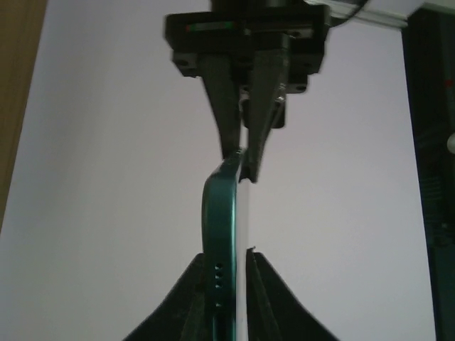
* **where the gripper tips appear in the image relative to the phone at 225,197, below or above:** Below.
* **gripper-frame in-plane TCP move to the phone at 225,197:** 0.1 cm to the left; 3.3 cm up.
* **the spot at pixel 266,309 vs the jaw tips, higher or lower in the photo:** Lower.
